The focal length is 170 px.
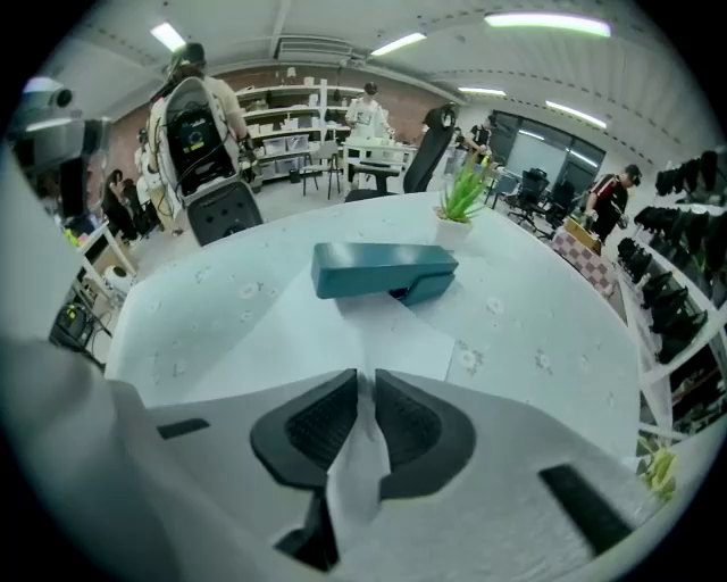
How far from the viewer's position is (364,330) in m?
0.135

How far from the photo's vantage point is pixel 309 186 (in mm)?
2682

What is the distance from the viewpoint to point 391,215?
0.954 ft

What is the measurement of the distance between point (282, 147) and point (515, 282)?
394.0 centimetres

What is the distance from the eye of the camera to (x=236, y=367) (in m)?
0.108

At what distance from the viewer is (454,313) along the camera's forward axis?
155 millimetres

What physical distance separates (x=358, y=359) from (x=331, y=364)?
0.021m

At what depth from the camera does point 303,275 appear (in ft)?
0.582

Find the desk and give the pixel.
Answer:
(545, 324)

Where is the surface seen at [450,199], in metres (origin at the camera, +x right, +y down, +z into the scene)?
(0.103, -0.104, 0.183)

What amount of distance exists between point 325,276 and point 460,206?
0.180 meters

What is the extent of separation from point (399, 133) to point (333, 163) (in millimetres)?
2959

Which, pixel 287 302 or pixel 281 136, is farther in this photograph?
pixel 281 136

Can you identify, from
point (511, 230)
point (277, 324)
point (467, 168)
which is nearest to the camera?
point (277, 324)

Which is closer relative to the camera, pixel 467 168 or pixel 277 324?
pixel 277 324

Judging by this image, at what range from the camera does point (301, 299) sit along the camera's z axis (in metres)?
0.155

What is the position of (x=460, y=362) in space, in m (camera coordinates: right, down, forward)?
(0.078, 0.063, 0.122)

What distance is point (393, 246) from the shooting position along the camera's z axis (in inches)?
5.38
